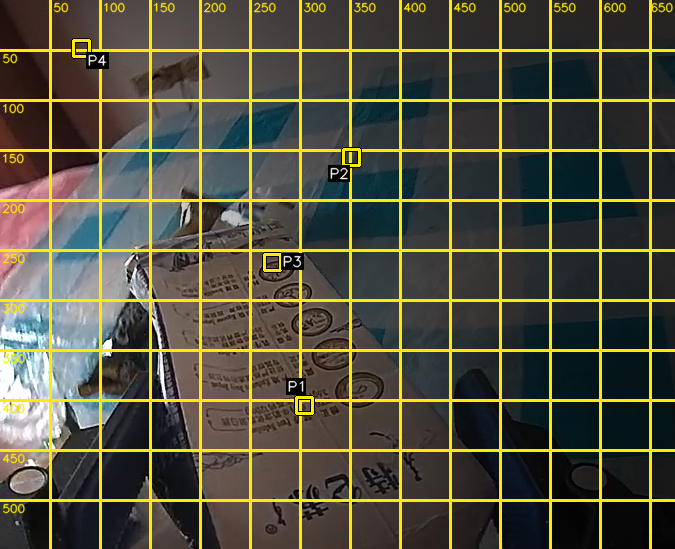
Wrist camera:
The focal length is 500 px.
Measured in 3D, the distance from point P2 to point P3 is 0.174 m.
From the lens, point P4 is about 1.595 m away.
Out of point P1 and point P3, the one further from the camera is point P3.
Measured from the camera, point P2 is 0.304 m away.
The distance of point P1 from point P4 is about 1.995 m.
